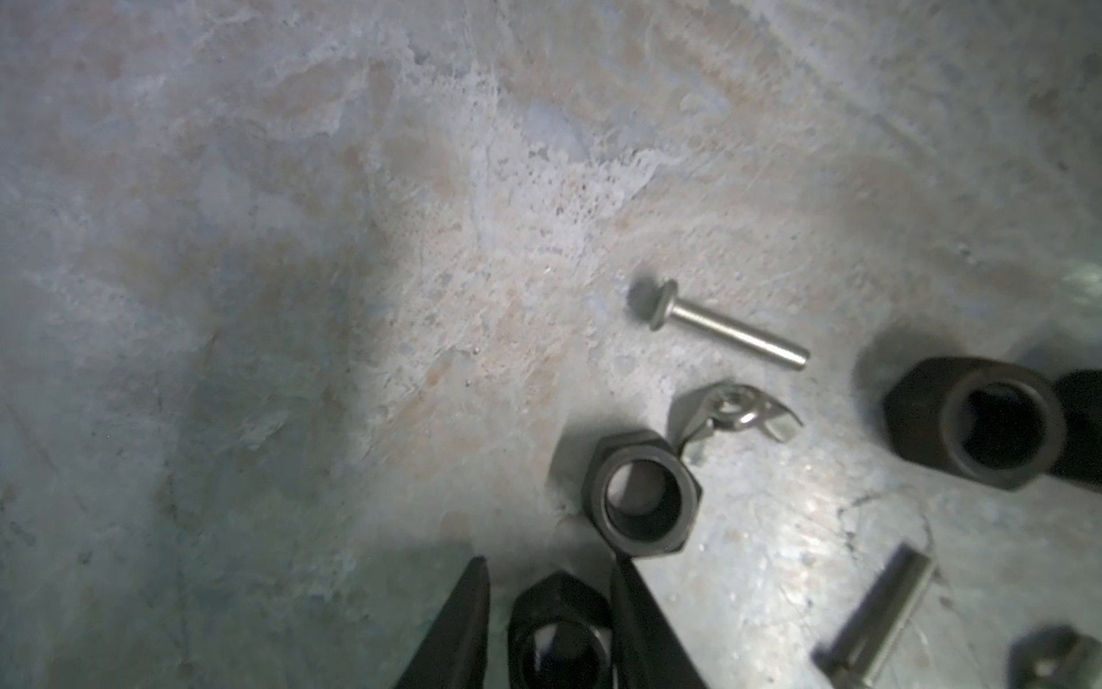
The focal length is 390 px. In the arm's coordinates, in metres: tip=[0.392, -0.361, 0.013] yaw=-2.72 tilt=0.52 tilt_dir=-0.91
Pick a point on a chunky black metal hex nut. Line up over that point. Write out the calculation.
Chunky black metal hex nut: at (560, 637)
Spot straight below the gripper: (546, 566)
Offset right in the image: about 0.004 m
Offset up in the image: about -0.011 m
Image right, in the arm's axes = (cos(yaw), sin(yaw)) = (cos(-2.72), sin(-2.72)) = (-0.912, -0.409)
Image up, in the arm's axes = (-sin(yaw), cos(yaw)) = (0.409, -0.912)
Move = offset right * image right + offset up * image up = 0.004 * (-0.912, -0.409) + (-0.011) * (0.409, -0.912) = (-0.008, 0.008) m
New position = tip + move = (0.392, -0.361) + (-0.008, 0.008) = (0.384, -0.353) m
Length of the move = sqrt((-0.008)^2 + 0.008^2) = 0.011 m
Lined up before the move (within 0.02 m)? 0.011 < 0.02, so yes
